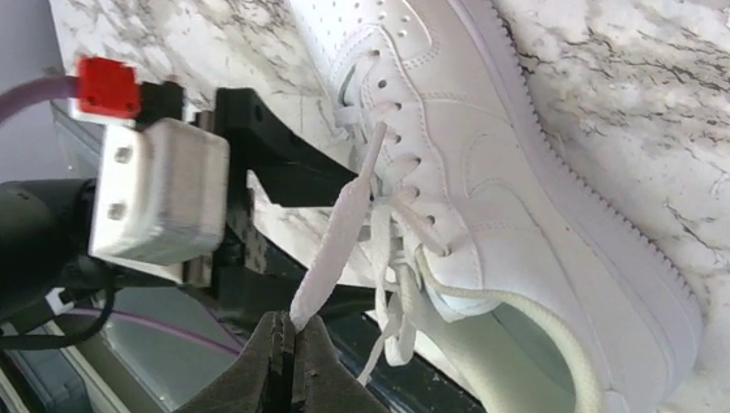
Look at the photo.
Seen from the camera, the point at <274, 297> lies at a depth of 24.6 cm.
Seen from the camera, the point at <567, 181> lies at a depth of 27.9 cm.
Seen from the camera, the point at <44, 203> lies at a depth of 23.7 cm.
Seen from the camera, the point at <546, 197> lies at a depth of 25.1 cm.
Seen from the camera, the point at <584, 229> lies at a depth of 25.9 cm.
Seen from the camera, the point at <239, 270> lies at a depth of 23.0 cm.
